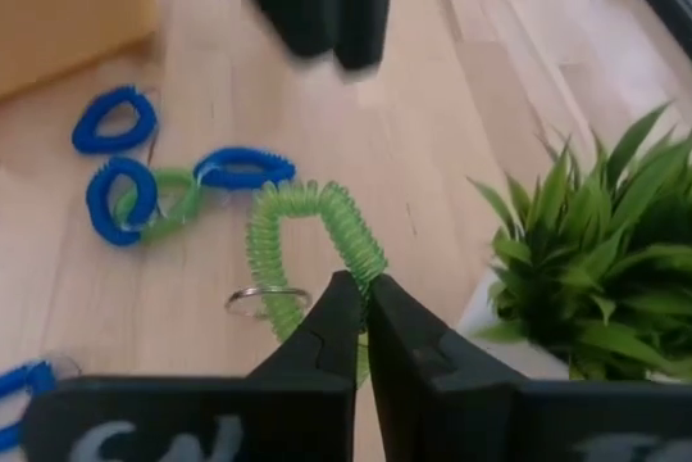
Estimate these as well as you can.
Question: What should the robot do to move the blue keychain at column 94, row 143 to where the green coil at column 292, row 199 is? Give the distances along the camera's left/right, up/down and forward/back. Give it in centimetres.
Answer: right by 13.4; down by 4.6; back by 14.8

Question: is a 10 cm opening between the fingers too small for the blue keychain?
Answer: No

